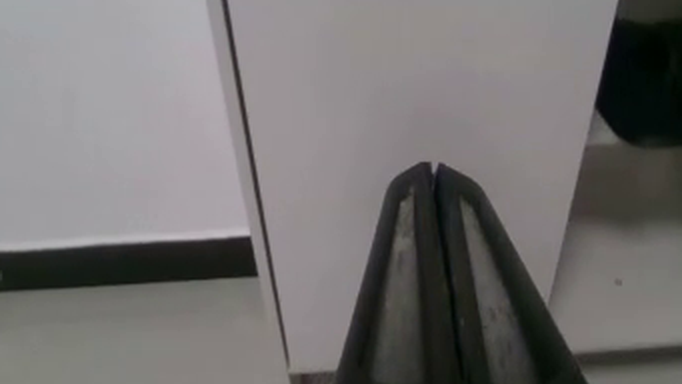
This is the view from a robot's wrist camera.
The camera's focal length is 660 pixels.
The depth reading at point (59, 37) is 28.4 inches.
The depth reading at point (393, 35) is 16.6 inches.
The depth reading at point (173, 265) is 35.7 inches.
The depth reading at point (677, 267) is 28.6 inches.
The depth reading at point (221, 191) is 33.4 inches.
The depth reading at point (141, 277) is 36.0 inches.
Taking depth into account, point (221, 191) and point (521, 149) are 18.2 inches apart.
